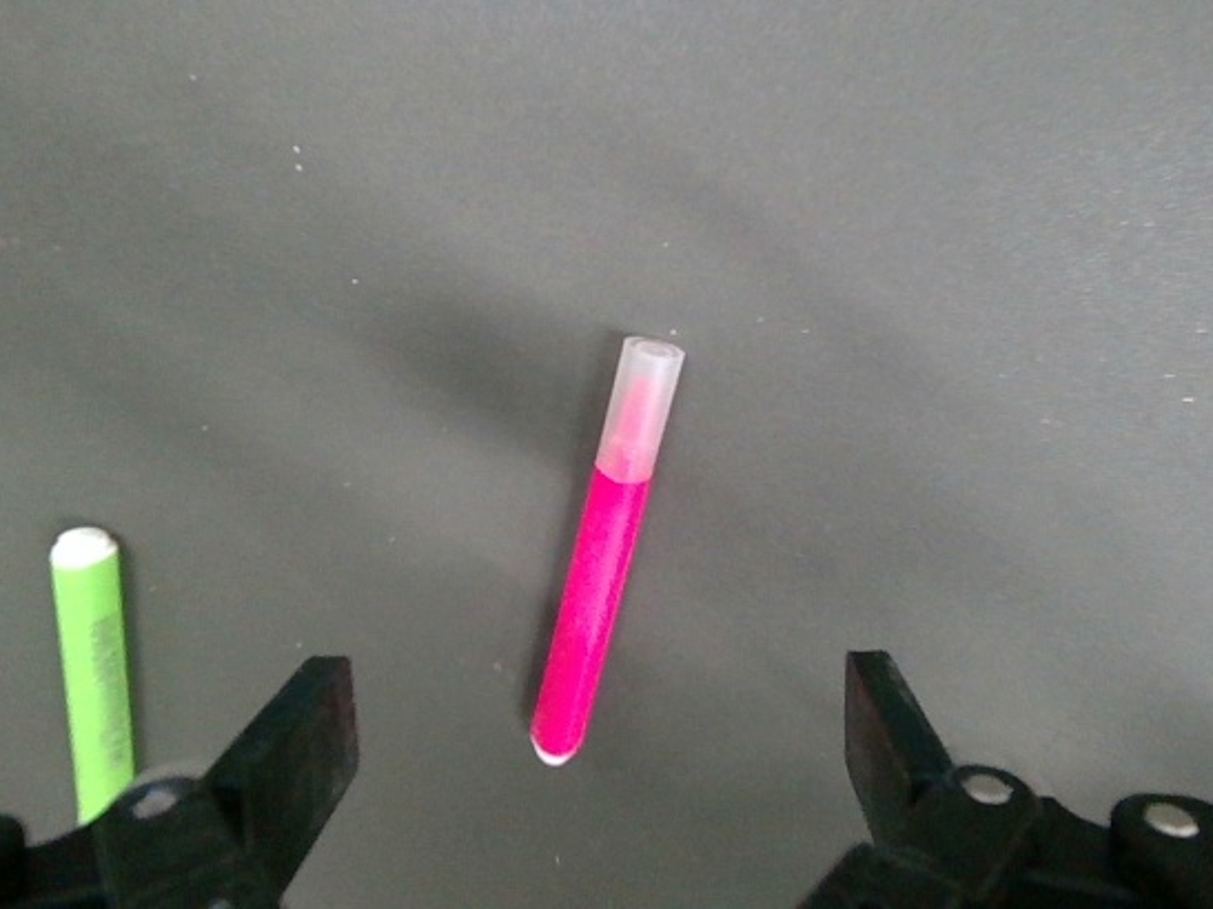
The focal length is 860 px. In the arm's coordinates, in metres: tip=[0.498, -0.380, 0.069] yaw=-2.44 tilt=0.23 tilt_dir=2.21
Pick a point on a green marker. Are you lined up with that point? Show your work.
Green marker: at (94, 668)
Going straight down, the gripper lands at: (620, 548)
Gap right in the picture ~ -0.149 m
Gap up in the picture ~ -0.037 m
Picture right, in the arm's axes = (cos(yaw), sin(yaw)) = (cos(-2.44), sin(-2.44)) = (-0.764, -0.645)
Picture up, in the arm's axes = (-sin(yaw), cos(yaw)) = (0.645, -0.764)
Move = gap right * picture right + gap up * picture up = -0.149 * (-0.764, -0.645) + (-0.037) * (0.645, -0.764) = (0.090, 0.124) m
Target = tip + move = (0.498, -0.380) + (0.090, 0.124) = (0.588, -0.256) m
Distance to move = sqrt(0.090**2 + 0.124**2) = 0.153 m
Lined up (within 0.02 m)? 0.153 >= 0.02, so no
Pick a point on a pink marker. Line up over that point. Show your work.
Pink marker: at (602, 555)
Going straight down, the gripper lands at: (620, 548)
Gap right in the picture ~ -0.004 m
Gap up in the picture ~ -0.002 m
Picture right, in the arm's axes = (cos(yaw), sin(yaw)) = (cos(-2.44), sin(-2.44)) = (-0.764, -0.645)
Picture up, in the arm's axes = (-sin(yaw), cos(yaw)) = (0.645, -0.764)
Move = gap right * picture right + gap up * picture up = -0.004 * (-0.764, -0.645) + (-0.002) * (0.645, -0.764) = (0.002, 0.004) m
Target = tip + move = (0.498, -0.380) + (0.002, 0.004) = (0.500, -0.376) m
Distance to move = sqrt(0.002**2 + 0.004**2) = 0.004 m
Lined up before moving (within 0.02 m)? 0.004 < 0.02, so yes
